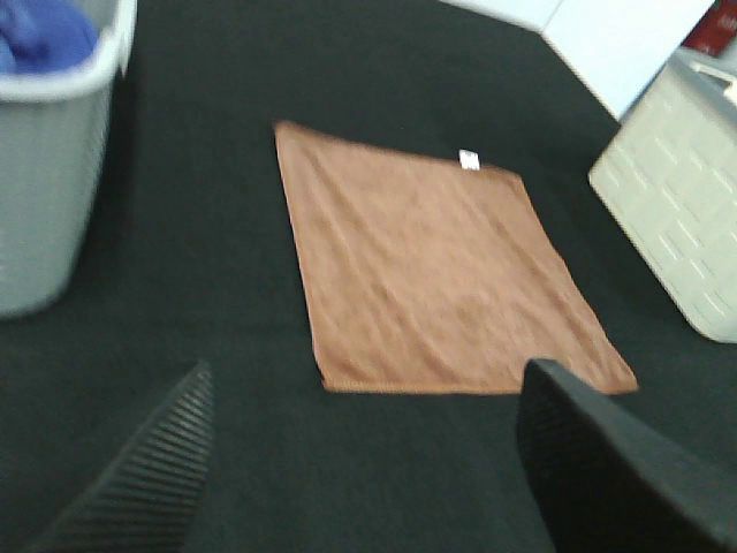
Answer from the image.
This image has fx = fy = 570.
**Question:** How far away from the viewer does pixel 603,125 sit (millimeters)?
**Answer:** 1038 mm

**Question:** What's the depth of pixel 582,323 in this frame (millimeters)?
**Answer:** 607 mm

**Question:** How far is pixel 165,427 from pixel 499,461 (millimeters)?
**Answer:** 400 mm

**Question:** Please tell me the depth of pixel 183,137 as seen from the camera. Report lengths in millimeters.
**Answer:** 565 mm

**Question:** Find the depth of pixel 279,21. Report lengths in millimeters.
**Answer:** 816 mm

